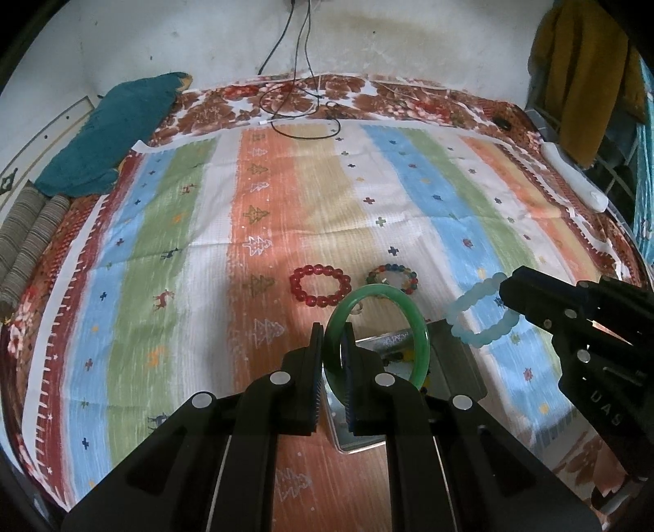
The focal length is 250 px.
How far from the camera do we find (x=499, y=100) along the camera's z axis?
817 mm

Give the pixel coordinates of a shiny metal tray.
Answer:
(458,360)

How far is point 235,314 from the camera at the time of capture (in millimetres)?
275

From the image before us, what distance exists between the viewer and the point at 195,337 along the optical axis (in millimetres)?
253

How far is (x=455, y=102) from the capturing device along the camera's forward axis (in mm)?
771

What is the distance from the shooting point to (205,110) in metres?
0.624

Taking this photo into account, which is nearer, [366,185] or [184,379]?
[184,379]

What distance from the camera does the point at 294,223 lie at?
1.225 feet

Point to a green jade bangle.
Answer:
(409, 303)

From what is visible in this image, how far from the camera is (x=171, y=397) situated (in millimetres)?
207

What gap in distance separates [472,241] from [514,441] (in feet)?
1.295

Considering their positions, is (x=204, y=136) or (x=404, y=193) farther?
(x=204, y=136)

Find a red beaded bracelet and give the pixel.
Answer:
(320, 285)

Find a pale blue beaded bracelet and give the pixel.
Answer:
(474, 311)

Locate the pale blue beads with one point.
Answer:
(478, 336)

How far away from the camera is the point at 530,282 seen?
105 millimetres

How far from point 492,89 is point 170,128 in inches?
54.48

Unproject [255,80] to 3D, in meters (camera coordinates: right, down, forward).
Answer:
(-0.286, -0.715, 0.715)

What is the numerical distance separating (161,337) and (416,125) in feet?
2.733

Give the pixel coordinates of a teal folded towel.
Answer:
(119, 131)

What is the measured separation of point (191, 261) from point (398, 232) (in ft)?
1.017

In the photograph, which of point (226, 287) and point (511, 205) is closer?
point (226, 287)

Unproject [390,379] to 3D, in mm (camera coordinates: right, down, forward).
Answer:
(20, 37, 77)
